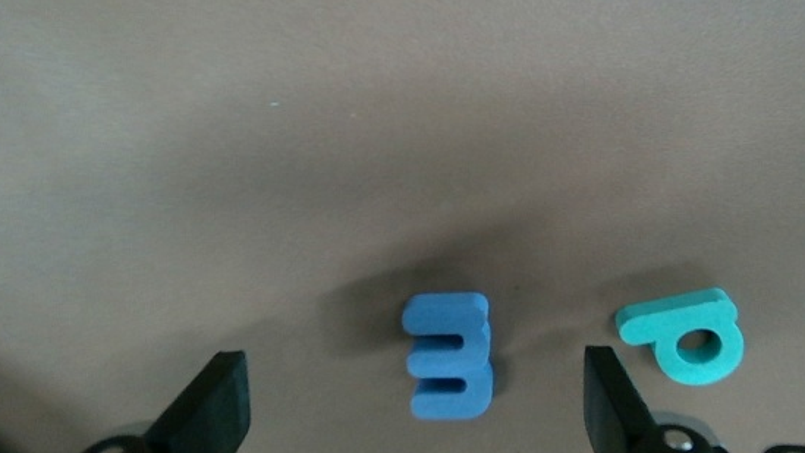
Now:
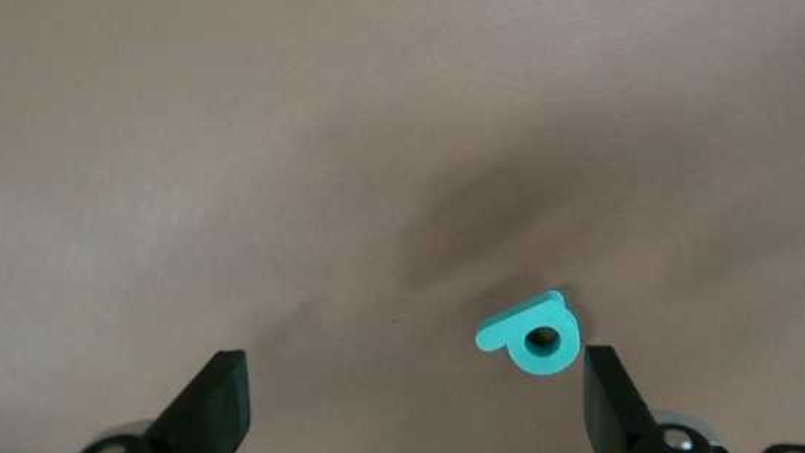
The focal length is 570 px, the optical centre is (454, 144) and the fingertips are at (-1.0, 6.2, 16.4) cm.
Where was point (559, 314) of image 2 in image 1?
[728, 318]
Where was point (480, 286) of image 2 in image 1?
[624, 267]
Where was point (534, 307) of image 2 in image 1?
[699, 305]
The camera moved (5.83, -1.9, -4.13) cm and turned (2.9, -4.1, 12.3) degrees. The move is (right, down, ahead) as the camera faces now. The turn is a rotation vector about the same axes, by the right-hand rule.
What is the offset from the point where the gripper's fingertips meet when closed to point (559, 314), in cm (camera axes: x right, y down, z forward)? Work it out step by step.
Match in image 1: (728, 318)
Lens distortion: small
With the camera's turn undone = (728, 318) rotated by (-2.9, 4.1, -12.3) degrees = (821, 287)
Parallax in x = 821 − 559 = 262 px
Pixels from centre = 821 − 454 = 367 px
Depth = (focal length × move right − pixels from centre × move ahead) ÷ parallax = (570 × 5.83 − 367 × (-4.13)) ÷ 262 = (3323.1 − (-1515.71)) ÷ 262 = 4838.81 ÷ 262 = 18.5 cm
Right of the camera = (x − centre x) × depth ÷ focal length = (559 − 454) × 18.5 ÷ 570 = 3.4 cm
Down from the camera = (y − centre y) × depth ÷ focal length = (314 − 144) × 18.5 ÷ 570 = 5.5 cm
Offset = (right, down, depth) − fingertips = (3.4, 5.5, 18.5) − (-1.0, 6.2, 16.4) = (4.4, -0.7, 2.1) cm
If I closed now, would that point be between the fingertips? no
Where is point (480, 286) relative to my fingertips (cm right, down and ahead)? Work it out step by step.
Match in image 1: (624, 267)
Lens distortion: small
With the camera's turn undone = (624, 267) rotated by (-2.9, 4.1, -12.3) degrees = (698, 256)
Parallax in x = 698 − 480 = 218 px
Pixels from centre = 698 − 454 = 244 px
Depth = (focal length × move right − pixels from centre × move ahead) ÷ parallax = (570 × 5.83 − 244 × (-4.13)) ÷ 218 = (3323.1 − (-1007.72)) ÷ 218 = 4330.82 ÷ 218 = 19.9 cm
Right of the camera = (x − centre x) × depth ÷ focal length = (480 − 454) × 19.9 ÷ 570 = 0.9 cm
Down from the camera = (y − centre y) × depth ÷ focal length = (286 − 144) × 19.9 ÷ 570 = 5.0 cm
Offset = (right, down, depth) − fingertips = (0.9, 5.0, 19.9) − (-1.0, 6.2, 16.4) = (1.9, -1.2, 3.5) cm
If I closed now, would that point be between the fingertips? no
